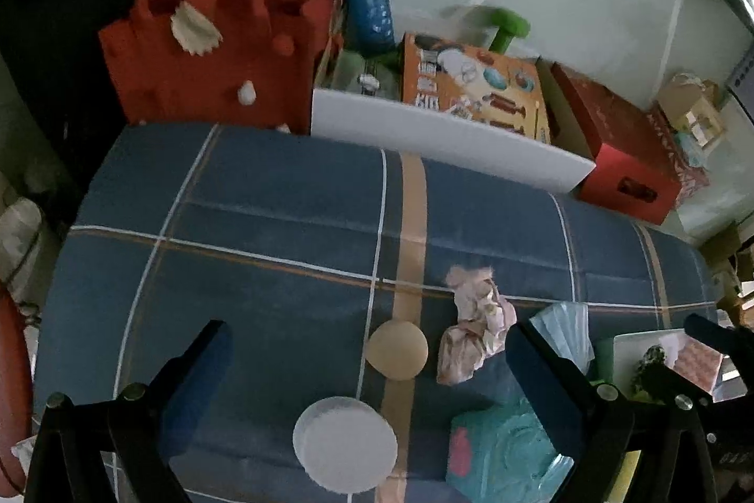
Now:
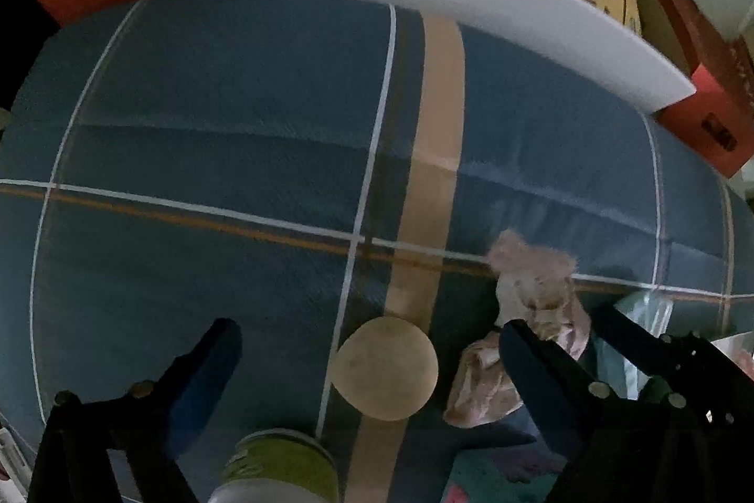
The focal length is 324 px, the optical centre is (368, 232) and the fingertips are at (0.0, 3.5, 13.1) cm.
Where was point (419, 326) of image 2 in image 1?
[414, 324]
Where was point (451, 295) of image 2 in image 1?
[429, 308]
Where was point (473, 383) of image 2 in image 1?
[449, 351]
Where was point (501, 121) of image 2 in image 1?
[449, 214]
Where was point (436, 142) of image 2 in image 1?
[413, 228]
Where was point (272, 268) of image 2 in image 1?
[327, 294]
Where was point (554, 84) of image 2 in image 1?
[483, 188]
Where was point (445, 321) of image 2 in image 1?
[428, 322]
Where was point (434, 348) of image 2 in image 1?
[423, 333]
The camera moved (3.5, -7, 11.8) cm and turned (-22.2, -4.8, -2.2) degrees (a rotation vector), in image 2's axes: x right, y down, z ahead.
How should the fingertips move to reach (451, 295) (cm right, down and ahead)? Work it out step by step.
Match in image 1: (429, 308)
Lens distortion: small
With the camera's turn undone = (429, 308) rotated by (22.2, 4.8, 2.2) degrees = (456, 184)
Disparity in y = 184 - 295 = -111 px
Pixels from centre = 184 - 232 = -48 px
Depth = (focal length * move down - pixels from centre * move ahead) / disparity = (324 * (-7) - (-48) * 11.8) / (-111) = (-2268 - (-566.4)) / (-111) = -1701.6 / (-111) = 15.3 cm
Right of the camera ≈ 4.1 cm
Down from the camera ≈ 3.1 cm
From the fingertips = (right, down, depth) - fingertips = (4.1, 3.1, 15.3) - (0.0, 3.5, 13.1) = (4.1, -0.4, 2.2) cm
Between the fingers? no
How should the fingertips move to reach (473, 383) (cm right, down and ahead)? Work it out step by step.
Match in image 1: (449, 351)
Lens distortion: large, but it has little effect on this depth
With the camera's turn undone = (449, 351) rotated by (22.2, 4.8, 2.2) degrees = (471, 225)
Disparity in y = 225 - 383 = -158 px
Pixels from centre = 225 - 232 = -7 px
Depth = (focal length * move down - pixels from centre * move ahead) / disparity = (324 * (-7) - (-7) * 11.8) / (-158) = (-2268 - (-82.6)) / (-158) = -2185.4 / (-158) = 13.8 cm
Right of the camera ≈ 5.1 cm
Down from the camera ≈ 7.3 cm
From the fingertips = (right, down, depth) - fingertips = (5.1, 7.3, 13.8) - (0.0, 3.5, 13.1) = (5.1, 3.8, 0.7) cm
Between the fingers? no
